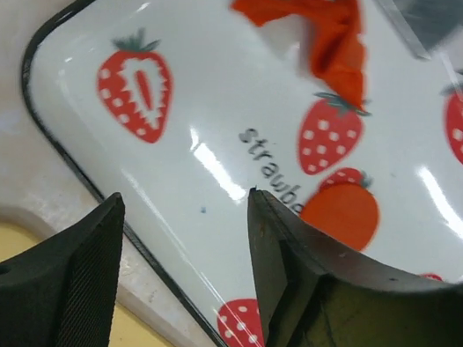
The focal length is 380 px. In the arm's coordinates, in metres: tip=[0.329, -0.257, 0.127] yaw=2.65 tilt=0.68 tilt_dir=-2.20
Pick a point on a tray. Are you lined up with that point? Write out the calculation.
Tray: pixel (183, 124)
Where the gripper would land if lowered vertically: (172, 149)
Error right in the picture ≈ 0.007 m
Error up in the picture ≈ 0.016 m
Picture right, in the arm's axes = (cos(yaw), sin(yaw)) = (cos(2.65), sin(2.65)) = (-0.882, 0.472)
Picture up, in the arm's axes = (-sin(yaw), cos(yaw)) = (-0.472, -0.882)
Move = error right × picture right + error up × picture up = 0.007 × (-0.882, 0.472) + 0.016 × (-0.472, -0.882) = (-0.014, -0.011) m
Target = tip + move = (0.329, -0.257) + (-0.014, -0.011) = (0.315, -0.268) m
Distance to move = √((-0.014)² + (-0.011)²) = 0.018 m
Lined up (within 0.02 m)? 0.018 < 0.02, so yes
